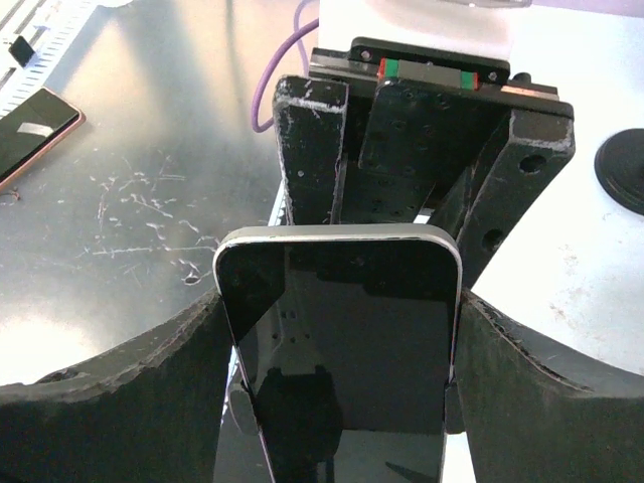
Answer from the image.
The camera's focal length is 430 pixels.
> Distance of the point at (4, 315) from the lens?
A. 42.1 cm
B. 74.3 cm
A. 42.1 cm
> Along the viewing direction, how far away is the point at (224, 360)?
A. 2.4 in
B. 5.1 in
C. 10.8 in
B. 5.1 in
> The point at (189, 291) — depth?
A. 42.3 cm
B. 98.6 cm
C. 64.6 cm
A. 42.3 cm
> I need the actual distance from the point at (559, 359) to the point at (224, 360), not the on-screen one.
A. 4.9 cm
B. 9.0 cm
B. 9.0 cm
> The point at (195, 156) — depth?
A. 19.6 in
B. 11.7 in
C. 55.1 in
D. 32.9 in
A. 19.6 in
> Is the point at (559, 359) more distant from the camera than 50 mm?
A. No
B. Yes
B. Yes
